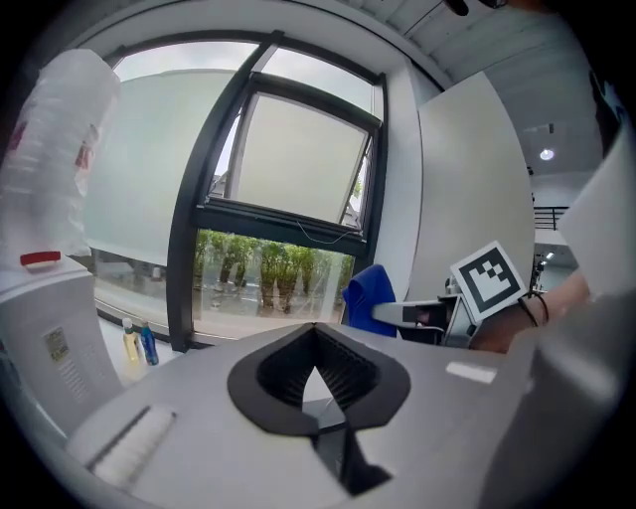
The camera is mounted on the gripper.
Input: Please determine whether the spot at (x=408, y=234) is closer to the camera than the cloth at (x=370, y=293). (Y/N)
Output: N
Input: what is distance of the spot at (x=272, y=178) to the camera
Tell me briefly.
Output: From the lens, the spot at (x=272, y=178) is about 80.7 cm away.
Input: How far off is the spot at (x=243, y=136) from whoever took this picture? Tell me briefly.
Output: From the lens, the spot at (x=243, y=136) is about 70.5 cm away.
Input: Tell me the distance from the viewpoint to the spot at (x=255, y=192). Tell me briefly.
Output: The estimated depth of the spot at (x=255, y=192) from the camera is 80.4 cm.
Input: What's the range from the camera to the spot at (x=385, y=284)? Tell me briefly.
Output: From the viewpoint of this photo, the spot at (x=385, y=284) is 21.1 cm away.
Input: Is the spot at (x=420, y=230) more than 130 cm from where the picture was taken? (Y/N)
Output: N
